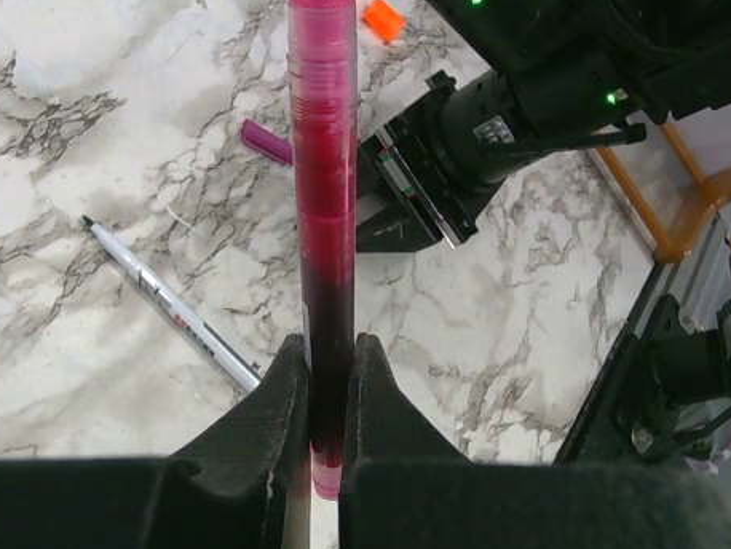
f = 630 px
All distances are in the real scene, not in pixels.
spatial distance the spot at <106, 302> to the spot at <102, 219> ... 2 inches
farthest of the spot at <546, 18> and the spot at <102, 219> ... the spot at <102, 219>
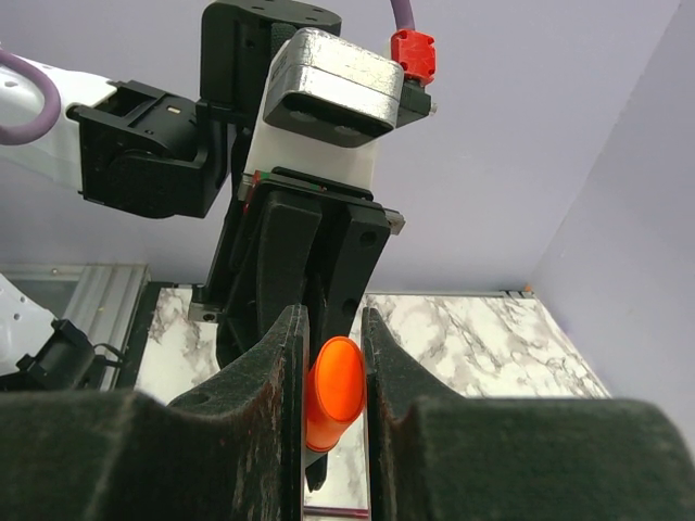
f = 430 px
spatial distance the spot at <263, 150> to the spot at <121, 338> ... 20 inches
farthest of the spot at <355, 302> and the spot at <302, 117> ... the spot at <355, 302>
